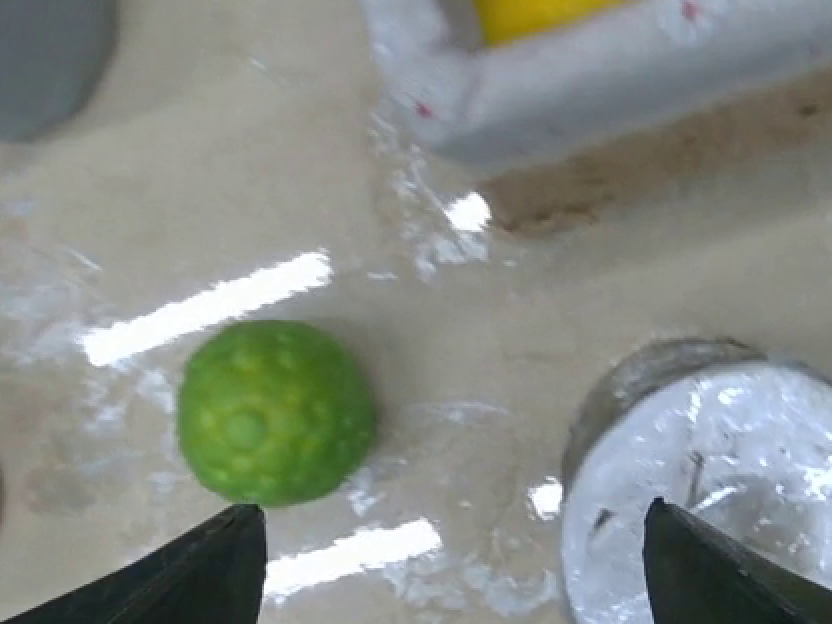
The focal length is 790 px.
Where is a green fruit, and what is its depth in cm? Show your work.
Position in the image: (277, 415)
Edge pixels: (177, 413), (375, 413)
Size in pixels = 375 - 177 = 198 px
Real size ≈ 7.3 cm
Depth = focal length × real size / size in pixels = 790 × 7.3 / 198 = 29.1 cm
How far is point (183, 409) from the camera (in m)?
0.287
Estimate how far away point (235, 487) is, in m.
0.284
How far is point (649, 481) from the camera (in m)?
0.213
